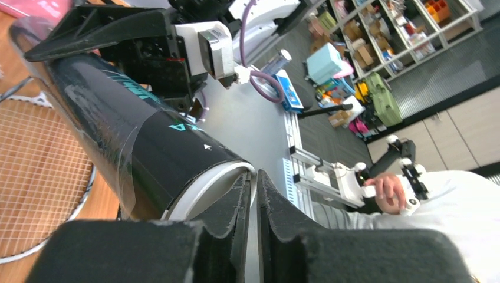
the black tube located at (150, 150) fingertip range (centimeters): 6
